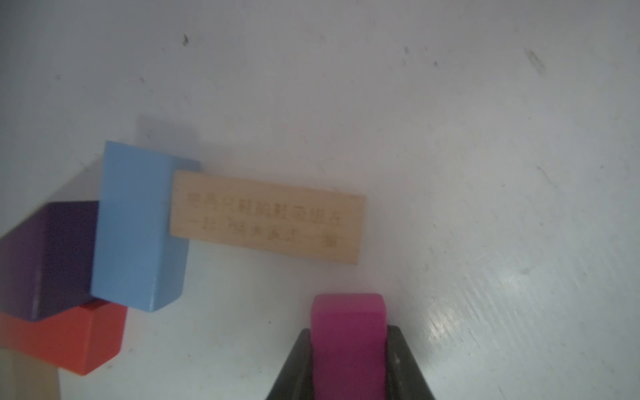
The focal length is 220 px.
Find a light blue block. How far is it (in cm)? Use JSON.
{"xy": [141, 256], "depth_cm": 8.3}
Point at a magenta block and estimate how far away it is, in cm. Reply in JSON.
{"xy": [347, 317], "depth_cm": 7.9}
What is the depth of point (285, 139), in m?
0.090
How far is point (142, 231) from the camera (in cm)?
8.3
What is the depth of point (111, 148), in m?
0.081
